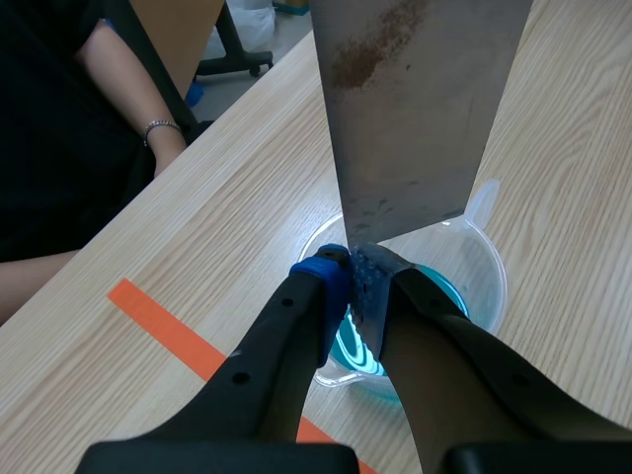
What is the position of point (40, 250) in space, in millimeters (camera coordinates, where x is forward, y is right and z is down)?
(475, -344, 7)

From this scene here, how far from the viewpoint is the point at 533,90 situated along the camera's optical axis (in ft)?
1.139

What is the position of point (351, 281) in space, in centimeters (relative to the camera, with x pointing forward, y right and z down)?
(12.3, 1.0, 1.2)

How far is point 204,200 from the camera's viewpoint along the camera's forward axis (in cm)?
35.0

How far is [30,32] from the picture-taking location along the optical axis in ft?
1.550

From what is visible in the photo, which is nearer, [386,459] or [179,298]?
[386,459]

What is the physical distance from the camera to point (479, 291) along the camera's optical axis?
25.4 centimetres

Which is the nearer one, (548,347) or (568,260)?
(548,347)

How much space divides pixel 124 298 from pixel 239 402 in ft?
0.930

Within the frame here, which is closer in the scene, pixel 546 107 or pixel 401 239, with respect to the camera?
pixel 401 239

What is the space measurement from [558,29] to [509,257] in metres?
0.282

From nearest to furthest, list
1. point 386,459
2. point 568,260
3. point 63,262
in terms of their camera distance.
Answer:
point 386,459 → point 568,260 → point 63,262

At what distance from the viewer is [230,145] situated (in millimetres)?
385

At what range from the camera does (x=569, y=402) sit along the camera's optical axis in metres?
0.062

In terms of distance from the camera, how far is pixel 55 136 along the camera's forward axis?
1.543 ft

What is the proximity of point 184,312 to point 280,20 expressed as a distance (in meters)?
2.064

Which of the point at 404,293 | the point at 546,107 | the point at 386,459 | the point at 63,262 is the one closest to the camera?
the point at 404,293

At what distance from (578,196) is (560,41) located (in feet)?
0.645

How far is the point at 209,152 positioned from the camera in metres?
0.385

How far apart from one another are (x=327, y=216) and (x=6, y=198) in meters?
0.385

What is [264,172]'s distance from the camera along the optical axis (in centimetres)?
35.4

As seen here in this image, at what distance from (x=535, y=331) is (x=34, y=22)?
64.9 cm

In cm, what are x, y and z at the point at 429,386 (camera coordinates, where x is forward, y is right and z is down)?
(8.6, 2.4, 3.1)
